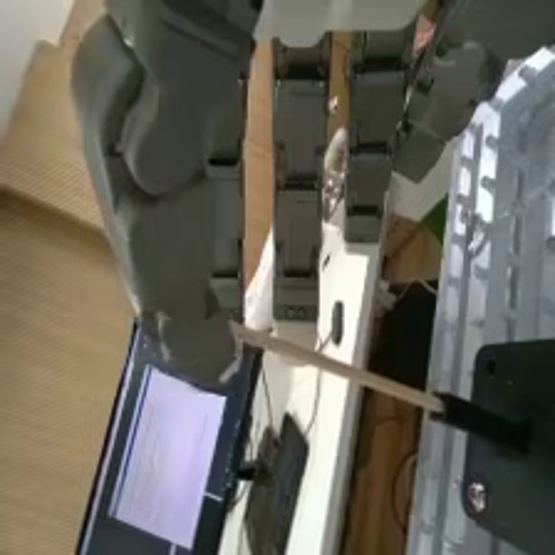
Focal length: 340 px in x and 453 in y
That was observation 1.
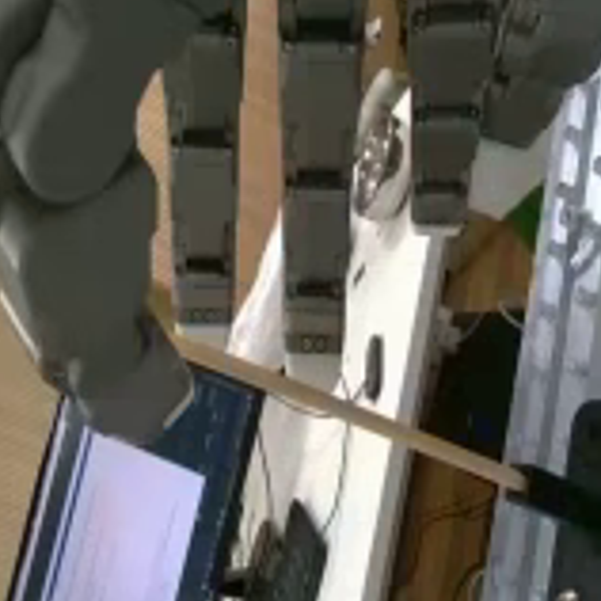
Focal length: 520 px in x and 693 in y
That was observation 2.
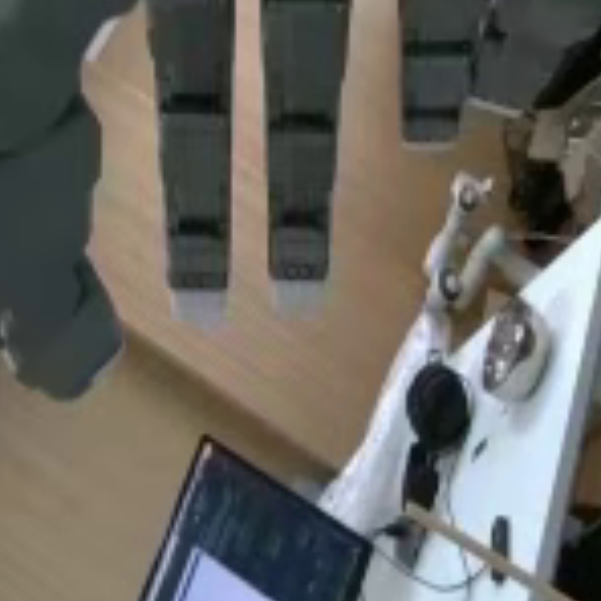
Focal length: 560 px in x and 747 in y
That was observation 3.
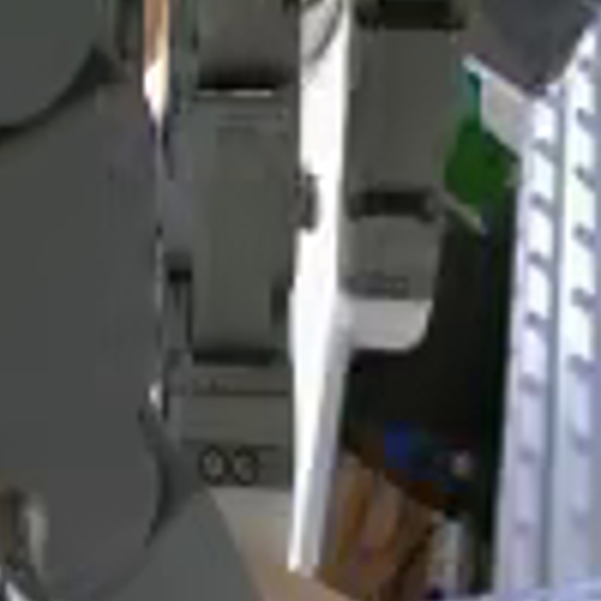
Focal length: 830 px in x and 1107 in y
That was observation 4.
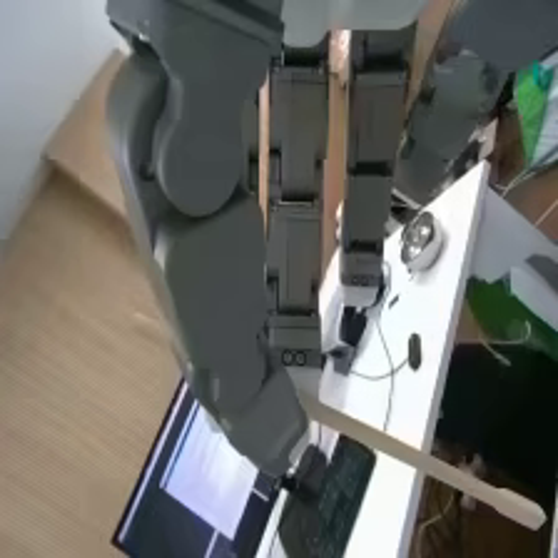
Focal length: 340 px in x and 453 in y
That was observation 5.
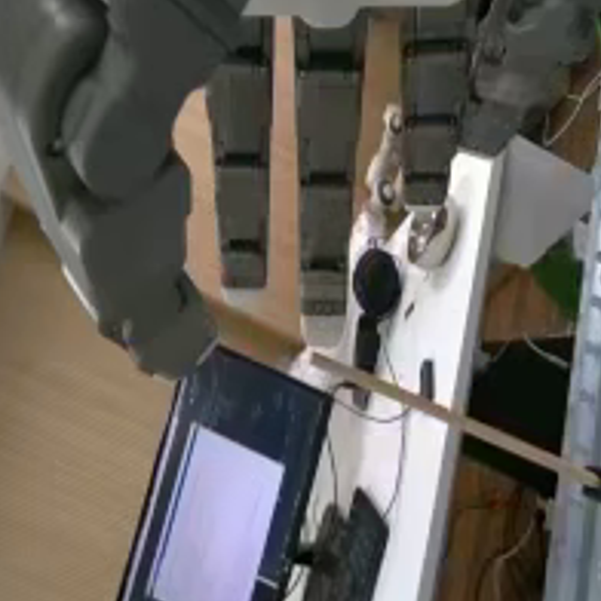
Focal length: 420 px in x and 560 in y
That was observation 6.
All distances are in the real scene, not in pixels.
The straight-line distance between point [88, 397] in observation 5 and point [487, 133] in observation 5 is 283.3cm.
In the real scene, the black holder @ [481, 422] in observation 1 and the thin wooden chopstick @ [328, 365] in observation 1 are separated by 7.5cm, point to point.
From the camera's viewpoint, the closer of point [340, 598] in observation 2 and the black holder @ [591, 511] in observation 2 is the black holder @ [591, 511] in observation 2.
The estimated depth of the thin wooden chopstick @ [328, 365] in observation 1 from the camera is 15.3cm.
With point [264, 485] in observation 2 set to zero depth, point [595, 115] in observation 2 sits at -75.7cm.
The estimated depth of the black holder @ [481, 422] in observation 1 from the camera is 15.7cm.
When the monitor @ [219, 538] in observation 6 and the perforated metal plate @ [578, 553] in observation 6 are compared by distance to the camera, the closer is the perforated metal plate.
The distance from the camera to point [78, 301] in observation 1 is 238.9cm.
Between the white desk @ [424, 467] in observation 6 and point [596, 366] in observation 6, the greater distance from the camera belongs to the white desk @ [424, 467] in observation 6.
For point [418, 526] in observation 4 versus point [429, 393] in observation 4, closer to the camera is point [429, 393] in observation 4.
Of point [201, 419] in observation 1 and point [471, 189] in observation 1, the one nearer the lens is point [471, 189] in observation 1.
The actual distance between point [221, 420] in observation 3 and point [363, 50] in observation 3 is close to 184.0cm.
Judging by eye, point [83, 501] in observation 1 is 222.2cm from the camera.
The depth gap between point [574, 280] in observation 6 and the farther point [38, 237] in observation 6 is 154.3cm.
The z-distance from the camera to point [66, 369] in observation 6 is 246.3cm.
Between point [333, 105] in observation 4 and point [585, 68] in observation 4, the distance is 45.6cm.
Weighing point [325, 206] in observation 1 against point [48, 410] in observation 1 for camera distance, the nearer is point [325, 206] in observation 1.
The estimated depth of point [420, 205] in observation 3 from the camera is 308.8cm.
